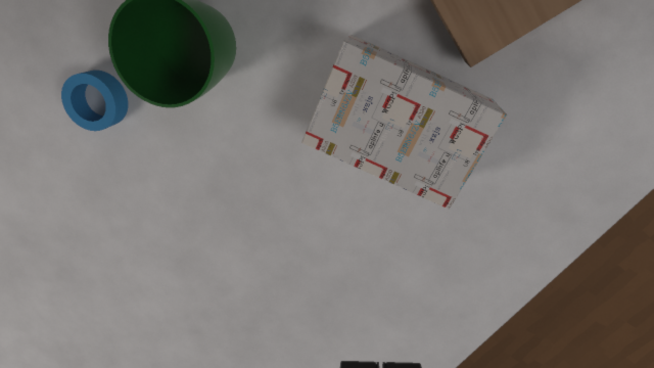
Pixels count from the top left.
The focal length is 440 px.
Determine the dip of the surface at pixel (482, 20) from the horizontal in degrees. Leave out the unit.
0
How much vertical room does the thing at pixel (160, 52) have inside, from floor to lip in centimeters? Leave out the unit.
5.6
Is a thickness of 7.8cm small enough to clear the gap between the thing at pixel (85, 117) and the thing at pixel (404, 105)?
yes
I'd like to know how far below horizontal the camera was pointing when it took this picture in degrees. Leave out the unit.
66
